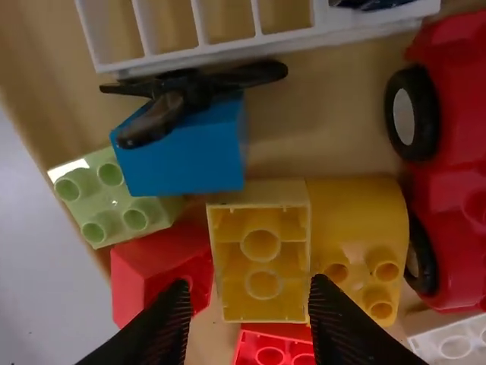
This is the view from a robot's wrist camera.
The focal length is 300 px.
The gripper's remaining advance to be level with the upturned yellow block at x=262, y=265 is 0.9 centimeters.
